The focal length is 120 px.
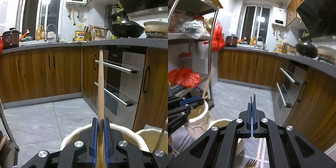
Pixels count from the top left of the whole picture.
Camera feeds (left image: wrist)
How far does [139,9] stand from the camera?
3.283 feet

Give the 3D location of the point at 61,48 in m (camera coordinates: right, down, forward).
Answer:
(-0.293, -0.453, 1.394)

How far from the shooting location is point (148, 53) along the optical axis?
1.653 ft

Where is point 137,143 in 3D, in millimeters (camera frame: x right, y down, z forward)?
(52, 59, 95)

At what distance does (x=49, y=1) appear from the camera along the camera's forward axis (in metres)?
1.690

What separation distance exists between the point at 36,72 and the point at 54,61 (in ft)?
0.890

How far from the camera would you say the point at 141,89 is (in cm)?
58.2

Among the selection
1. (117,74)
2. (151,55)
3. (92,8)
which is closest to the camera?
(151,55)

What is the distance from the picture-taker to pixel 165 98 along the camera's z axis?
0.427 meters

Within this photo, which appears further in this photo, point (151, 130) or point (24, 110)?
point (24, 110)

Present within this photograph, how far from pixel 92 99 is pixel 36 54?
880mm

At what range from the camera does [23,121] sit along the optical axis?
1132mm

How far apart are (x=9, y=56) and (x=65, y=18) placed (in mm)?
1140

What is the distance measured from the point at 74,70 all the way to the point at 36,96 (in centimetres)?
62.7

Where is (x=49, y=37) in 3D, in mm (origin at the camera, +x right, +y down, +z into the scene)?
(-576, -754, 1723)

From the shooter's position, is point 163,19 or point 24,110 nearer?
point 163,19

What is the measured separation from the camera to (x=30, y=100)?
1445 millimetres

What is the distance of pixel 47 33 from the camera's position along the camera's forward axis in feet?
5.612

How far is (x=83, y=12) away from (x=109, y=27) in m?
1.075

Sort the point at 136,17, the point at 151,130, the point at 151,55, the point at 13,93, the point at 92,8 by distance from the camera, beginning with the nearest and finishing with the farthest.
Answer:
the point at 151,130
the point at 151,55
the point at 136,17
the point at 13,93
the point at 92,8

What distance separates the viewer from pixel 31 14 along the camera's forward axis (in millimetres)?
1664

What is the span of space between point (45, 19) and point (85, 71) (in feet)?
4.312
